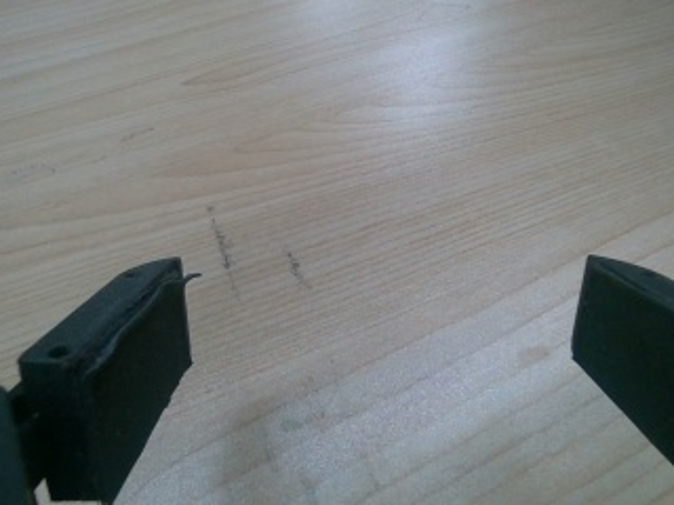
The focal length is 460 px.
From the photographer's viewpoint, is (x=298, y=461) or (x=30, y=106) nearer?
(x=298, y=461)

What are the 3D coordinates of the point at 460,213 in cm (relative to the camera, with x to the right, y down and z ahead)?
(4.5, -1.4, 16.6)

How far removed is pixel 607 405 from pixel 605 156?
0.10m

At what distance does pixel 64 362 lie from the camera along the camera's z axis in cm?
6.0

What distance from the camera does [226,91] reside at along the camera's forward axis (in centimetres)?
21.0

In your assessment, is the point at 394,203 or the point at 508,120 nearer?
the point at 394,203

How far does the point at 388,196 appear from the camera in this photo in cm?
17.2

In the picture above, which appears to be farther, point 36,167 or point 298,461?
point 36,167

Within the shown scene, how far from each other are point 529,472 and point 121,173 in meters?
0.17

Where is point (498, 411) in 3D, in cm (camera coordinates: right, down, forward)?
(4.4, 4.4, 12.6)

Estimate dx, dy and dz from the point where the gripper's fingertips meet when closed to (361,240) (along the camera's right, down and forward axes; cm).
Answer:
(0.0, -1.2, 4.7)

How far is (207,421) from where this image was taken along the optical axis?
12.6cm

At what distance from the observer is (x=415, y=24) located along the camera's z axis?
0.779ft

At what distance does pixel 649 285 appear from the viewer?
0.08 metres

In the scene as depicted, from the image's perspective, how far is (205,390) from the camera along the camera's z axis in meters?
0.13

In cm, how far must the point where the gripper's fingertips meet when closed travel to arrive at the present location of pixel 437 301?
4.1

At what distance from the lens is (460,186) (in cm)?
17.4

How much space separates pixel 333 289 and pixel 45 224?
0.11m

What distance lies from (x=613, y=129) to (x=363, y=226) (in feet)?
0.38

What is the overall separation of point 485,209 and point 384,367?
72 mm

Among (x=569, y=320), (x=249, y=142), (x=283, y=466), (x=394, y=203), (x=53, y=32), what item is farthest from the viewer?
(x=53, y=32)

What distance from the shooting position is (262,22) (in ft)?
0.80

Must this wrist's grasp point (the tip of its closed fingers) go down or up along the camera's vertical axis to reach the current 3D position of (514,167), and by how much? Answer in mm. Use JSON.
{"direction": "up", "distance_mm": 41}

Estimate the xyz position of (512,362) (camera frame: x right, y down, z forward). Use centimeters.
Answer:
(5.1, 3.2, 13.4)

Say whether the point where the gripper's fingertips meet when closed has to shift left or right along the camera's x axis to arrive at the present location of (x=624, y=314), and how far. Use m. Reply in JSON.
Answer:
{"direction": "right", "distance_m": 0.043}

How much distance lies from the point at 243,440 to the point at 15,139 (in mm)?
168

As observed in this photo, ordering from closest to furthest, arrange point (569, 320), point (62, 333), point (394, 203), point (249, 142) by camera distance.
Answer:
point (62, 333)
point (569, 320)
point (394, 203)
point (249, 142)
